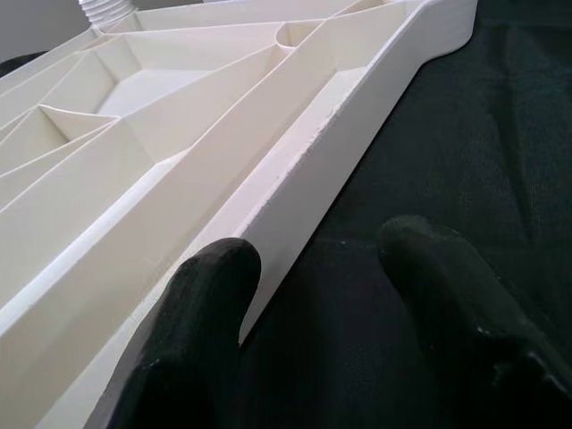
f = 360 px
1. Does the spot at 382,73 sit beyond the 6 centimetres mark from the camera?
yes
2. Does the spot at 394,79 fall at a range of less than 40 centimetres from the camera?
yes
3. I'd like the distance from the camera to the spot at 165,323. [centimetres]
6.3 centimetres
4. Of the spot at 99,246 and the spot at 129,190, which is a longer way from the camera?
the spot at 129,190
